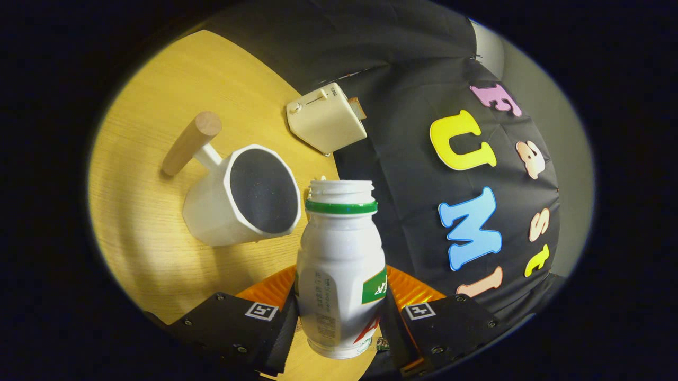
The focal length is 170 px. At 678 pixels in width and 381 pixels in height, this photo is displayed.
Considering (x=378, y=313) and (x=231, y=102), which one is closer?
(x=378, y=313)

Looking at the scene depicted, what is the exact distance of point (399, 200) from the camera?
663mm

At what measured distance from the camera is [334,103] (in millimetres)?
345

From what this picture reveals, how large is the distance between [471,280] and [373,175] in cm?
72.3

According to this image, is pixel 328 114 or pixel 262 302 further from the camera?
pixel 328 114

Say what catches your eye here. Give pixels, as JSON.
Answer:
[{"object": "round wooden handle", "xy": [190, 142]}]

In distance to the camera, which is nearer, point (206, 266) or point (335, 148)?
point (206, 266)

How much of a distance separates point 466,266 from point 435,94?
37.15 inches

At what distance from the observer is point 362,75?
2.486ft

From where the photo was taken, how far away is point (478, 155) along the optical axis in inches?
22.21

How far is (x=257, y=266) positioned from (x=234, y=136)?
22.2 centimetres

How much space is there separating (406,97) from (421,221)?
67.9cm

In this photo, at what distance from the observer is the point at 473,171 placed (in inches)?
22.47

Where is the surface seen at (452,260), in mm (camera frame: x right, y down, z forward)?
(454, 298, 572)

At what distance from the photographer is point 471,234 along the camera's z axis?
556 mm

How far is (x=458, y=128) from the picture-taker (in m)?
0.598

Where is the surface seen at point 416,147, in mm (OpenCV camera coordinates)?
(309, -239, 655)

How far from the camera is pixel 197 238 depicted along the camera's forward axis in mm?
125
